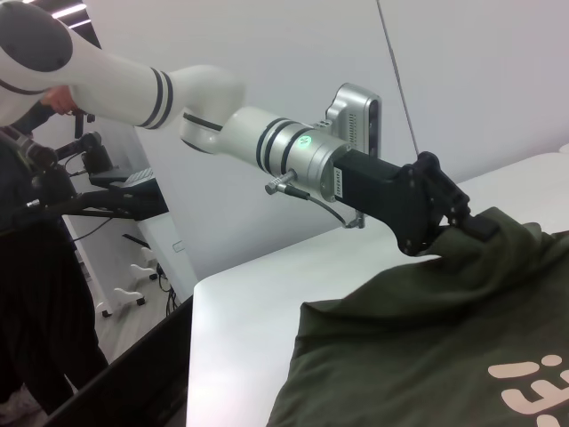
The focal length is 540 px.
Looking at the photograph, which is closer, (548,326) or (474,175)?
(548,326)

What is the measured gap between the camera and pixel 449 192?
0.43 metres

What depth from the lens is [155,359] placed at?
2.329ft

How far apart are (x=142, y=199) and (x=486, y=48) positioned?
1.18m

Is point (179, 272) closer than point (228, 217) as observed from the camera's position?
No

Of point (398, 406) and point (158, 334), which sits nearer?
point (398, 406)

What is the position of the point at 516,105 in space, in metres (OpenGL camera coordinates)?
(0.358, 0.175, -0.862)

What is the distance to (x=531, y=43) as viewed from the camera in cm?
84.0

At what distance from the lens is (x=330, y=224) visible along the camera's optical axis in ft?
2.88

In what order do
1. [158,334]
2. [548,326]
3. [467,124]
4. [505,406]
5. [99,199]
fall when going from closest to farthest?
[505,406] < [548,326] < [158,334] < [467,124] < [99,199]

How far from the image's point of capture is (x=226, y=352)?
571 millimetres

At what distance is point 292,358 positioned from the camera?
50.5 cm

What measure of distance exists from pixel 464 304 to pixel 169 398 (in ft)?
1.42

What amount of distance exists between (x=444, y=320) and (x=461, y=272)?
0.04 metres

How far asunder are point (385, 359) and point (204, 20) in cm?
56.8

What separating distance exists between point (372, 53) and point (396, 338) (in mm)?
504

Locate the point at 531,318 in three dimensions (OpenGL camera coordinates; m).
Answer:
(0.190, -0.081, -0.429)

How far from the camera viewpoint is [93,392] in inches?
25.53

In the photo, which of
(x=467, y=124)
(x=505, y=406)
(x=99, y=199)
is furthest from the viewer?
(x=99, y=199)

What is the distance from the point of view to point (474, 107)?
2.813ft

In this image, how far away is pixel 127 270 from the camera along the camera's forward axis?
3.67 m

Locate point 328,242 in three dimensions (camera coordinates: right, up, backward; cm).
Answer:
(5.7, -4.0, -80.1)

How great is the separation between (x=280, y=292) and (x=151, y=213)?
44.47 inches
